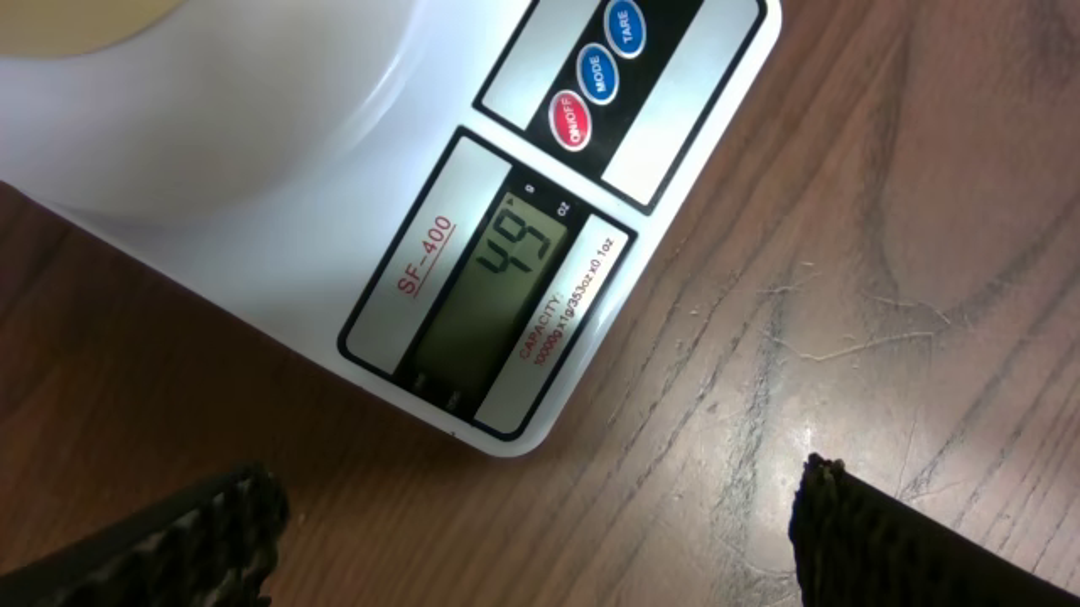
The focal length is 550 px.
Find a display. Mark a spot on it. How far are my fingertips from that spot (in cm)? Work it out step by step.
Where the fingertips would meet: pixel (538, 498), depth ≈ 9.5 cm
Display: pixel (490, 302), depth ≈ 14.8 cm
Forward = object depth − fingertip depth = 14.8 − 9.5 = 5.3 cm
Right of the fingertips ≈ -1.4 cm
Down from the fingertips ≈ -3.4 cm
Total distance = √(forward² + right² + down²) = √(5.3² + (-1.4)² + (-3.4)²) = 6.5 cm
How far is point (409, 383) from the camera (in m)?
0.15
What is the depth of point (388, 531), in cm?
16.9
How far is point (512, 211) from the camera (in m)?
0.15
